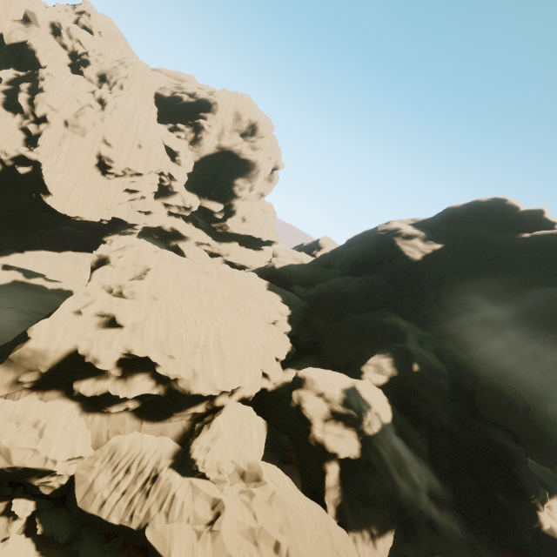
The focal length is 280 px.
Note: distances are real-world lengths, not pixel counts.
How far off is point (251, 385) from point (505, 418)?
27.3 m

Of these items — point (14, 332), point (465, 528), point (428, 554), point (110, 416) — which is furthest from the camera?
point (14, 332)

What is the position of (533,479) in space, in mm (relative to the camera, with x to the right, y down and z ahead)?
(23030, 18087, 25109)

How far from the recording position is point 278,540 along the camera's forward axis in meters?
17.8

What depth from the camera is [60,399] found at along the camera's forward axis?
22.5m

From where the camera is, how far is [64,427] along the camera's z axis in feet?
68.7

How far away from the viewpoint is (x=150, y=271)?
34875mm

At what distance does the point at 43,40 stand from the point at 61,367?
6757 cm

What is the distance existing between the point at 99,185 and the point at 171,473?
51.2 metres

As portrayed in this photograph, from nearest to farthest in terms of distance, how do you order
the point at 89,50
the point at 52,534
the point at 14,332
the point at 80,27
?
the point at 52,534 < the point at 14,332 < the point at 89,50 < the point at 80,27

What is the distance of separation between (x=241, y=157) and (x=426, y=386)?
68323 millimetres

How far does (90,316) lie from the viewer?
26.8 meters

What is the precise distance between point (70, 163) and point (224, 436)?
51313 millimetres

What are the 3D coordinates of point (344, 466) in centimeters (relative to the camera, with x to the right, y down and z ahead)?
(543, 1550, 2302)

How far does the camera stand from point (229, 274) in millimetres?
40719

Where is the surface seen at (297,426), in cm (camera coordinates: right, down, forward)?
(185, 1458, 2753)

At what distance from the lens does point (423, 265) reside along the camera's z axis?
40781 mm

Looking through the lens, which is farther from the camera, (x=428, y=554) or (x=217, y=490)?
(x=428, y=554)

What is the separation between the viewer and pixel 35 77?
167 ft

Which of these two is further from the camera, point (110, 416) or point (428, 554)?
point (428, 554)

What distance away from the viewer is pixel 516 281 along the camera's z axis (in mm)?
37906

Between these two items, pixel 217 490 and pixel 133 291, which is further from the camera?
pixel 133 291

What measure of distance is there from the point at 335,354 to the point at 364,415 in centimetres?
1081
